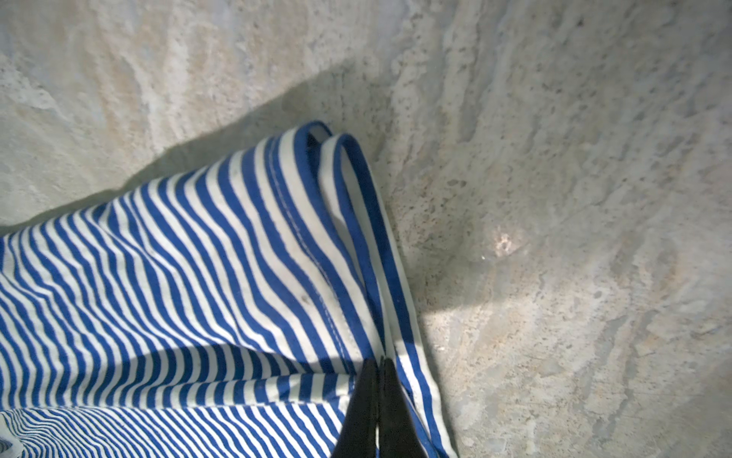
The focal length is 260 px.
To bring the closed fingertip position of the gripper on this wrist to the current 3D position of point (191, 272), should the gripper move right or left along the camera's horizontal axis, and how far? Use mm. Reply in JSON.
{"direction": "left", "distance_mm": 74}

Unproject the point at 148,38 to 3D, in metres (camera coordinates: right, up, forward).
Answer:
(-0.071, 0.055, 0.081)

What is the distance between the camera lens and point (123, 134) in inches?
3.75

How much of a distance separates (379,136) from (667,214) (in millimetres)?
88

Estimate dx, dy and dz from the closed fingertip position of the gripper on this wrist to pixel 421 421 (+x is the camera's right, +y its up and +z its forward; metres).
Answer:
(0.022, -0.033, 0.023)

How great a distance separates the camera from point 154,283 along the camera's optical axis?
11.2 centimetres

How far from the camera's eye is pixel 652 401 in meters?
0.103

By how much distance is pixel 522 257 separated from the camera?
0.289 ft

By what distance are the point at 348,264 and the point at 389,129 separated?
0.043m

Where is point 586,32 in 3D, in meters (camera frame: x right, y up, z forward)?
(0.051, 0.044, 0.063)

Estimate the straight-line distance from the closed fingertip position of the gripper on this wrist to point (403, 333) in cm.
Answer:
1.8

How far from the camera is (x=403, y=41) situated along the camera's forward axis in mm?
70

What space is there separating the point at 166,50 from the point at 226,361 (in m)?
0.121

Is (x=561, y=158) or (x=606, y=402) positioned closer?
(x=561, y=158)

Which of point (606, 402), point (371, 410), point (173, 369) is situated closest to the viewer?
point (371, 410)

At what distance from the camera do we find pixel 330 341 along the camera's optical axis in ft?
0.345

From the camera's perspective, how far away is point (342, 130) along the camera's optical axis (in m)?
0.082

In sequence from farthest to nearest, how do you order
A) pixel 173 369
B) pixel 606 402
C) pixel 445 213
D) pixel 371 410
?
1. pixel 173 369
2. pixel 606 402
3. pixel 445 213
4. pixel 371 410

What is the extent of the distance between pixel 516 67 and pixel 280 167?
2.76 inches

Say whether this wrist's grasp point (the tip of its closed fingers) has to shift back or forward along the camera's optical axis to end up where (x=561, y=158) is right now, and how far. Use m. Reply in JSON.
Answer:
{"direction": "back", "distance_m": 0.020}

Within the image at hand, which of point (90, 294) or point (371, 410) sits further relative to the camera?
point (90, 294)

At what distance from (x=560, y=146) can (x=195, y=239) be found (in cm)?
12.7

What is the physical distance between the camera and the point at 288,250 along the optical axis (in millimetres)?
91

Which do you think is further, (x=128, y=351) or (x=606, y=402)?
(x=128, y=351)

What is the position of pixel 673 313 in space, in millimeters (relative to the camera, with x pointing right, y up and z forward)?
(101, -28, 87)

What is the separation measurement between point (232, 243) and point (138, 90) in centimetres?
5.7

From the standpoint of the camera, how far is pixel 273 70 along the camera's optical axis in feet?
0.256
